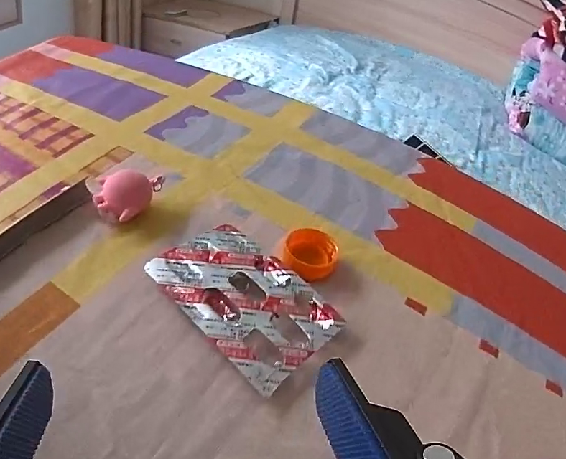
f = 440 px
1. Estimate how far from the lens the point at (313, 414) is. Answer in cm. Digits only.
17.3
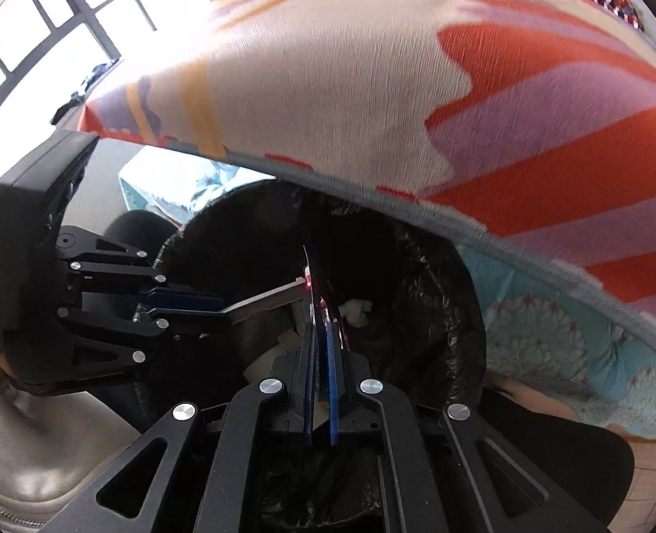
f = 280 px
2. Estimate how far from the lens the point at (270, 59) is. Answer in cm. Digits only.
7.7
